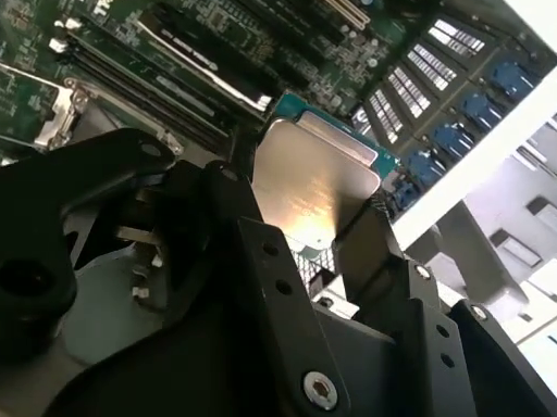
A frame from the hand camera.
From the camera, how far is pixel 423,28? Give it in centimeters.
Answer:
30.2cm
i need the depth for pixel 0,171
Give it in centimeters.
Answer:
7.9cm
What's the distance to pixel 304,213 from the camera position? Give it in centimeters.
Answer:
14.8cm
